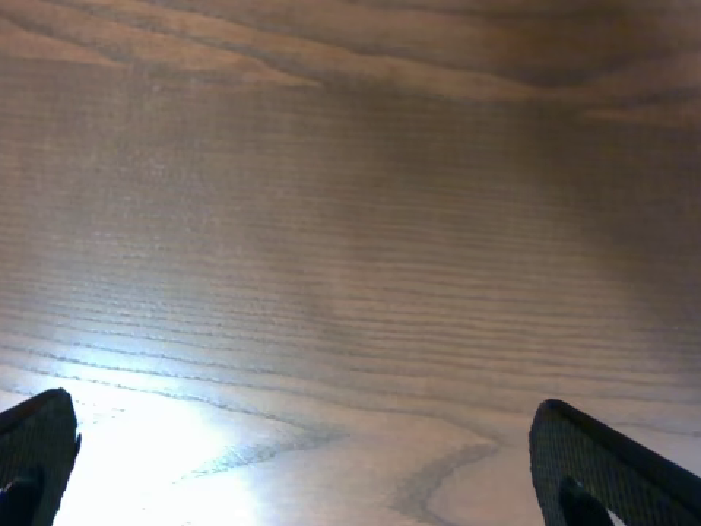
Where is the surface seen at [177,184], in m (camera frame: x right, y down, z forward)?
(-0.089, -0.040, 0.236)

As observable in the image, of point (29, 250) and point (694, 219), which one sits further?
point (694, 219)

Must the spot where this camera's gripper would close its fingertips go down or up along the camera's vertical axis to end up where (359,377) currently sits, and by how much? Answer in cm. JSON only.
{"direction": "down", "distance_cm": 2.5}

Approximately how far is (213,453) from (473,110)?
0.225 m

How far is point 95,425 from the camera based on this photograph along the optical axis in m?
0.229

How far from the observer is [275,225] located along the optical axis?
0.798 feet

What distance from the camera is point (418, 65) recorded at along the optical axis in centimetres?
25.4

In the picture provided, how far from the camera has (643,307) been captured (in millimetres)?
271

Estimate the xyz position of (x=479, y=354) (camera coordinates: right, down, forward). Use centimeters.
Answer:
(6.7, 4.8, 25.8)

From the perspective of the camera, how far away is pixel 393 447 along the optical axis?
25.2cm

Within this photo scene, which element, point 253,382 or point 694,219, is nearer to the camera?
point 253,382

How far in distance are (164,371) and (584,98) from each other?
10.45 inches

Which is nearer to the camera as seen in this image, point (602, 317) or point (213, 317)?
point (213, 317)

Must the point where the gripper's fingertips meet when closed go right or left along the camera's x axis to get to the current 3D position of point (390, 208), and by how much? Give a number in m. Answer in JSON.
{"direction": "right", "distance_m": 0.031}

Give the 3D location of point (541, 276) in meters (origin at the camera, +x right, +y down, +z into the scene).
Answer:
(0.100, 0.007, 0.263)

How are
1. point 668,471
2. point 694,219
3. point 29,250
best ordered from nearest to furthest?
1. point 668,471
2. point 29,250
3. point 694,219

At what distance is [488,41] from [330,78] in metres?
0.087

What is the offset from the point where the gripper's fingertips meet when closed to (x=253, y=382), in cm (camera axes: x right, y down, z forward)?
(-4.0, 2.7, 14.7)

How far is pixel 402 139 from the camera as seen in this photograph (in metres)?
0.253

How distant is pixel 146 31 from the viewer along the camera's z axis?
0.234m

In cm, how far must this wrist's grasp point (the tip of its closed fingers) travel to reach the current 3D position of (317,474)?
16.9

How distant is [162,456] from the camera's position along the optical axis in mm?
234

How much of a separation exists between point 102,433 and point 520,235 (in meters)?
0.241

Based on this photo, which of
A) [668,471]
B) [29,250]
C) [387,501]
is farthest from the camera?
[387,501]

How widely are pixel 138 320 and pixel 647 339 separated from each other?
27.0 centimetres

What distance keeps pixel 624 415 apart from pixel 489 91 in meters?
0.188

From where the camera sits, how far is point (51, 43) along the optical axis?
0.744ft
